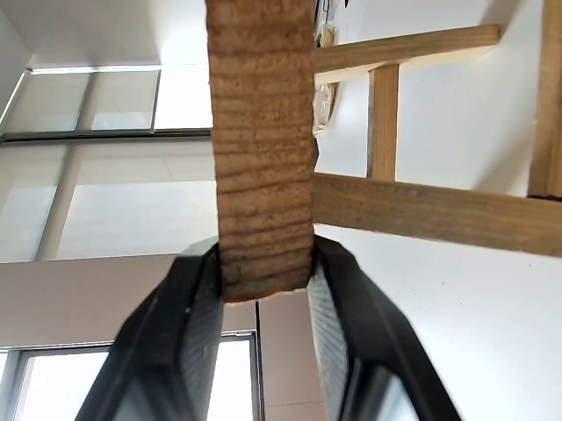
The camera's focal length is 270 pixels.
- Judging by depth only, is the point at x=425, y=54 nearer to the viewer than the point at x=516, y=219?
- No.
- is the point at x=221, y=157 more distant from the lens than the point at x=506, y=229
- No.
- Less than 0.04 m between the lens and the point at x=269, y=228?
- No.
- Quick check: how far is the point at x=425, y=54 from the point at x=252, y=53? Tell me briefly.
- They're about 0.181 m apart.
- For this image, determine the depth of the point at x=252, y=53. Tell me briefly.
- That's 0.075 m.
